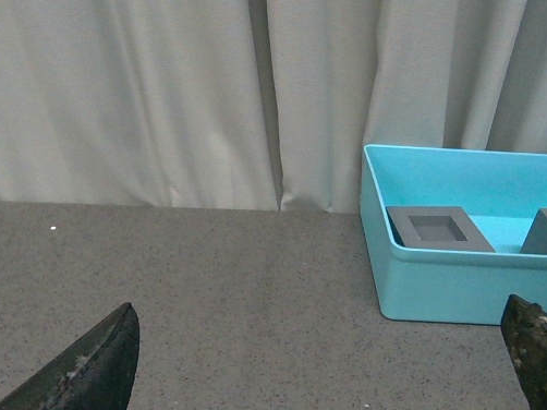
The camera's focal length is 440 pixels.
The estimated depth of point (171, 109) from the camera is 58.5 centimeters.
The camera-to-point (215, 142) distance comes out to 61.0 centimeters.
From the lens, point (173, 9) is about 52.6 centimeters away.
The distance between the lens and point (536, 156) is 60.0 centimeters.
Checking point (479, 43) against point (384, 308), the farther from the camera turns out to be point (479, 43).
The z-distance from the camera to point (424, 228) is 49.0 centimeters.
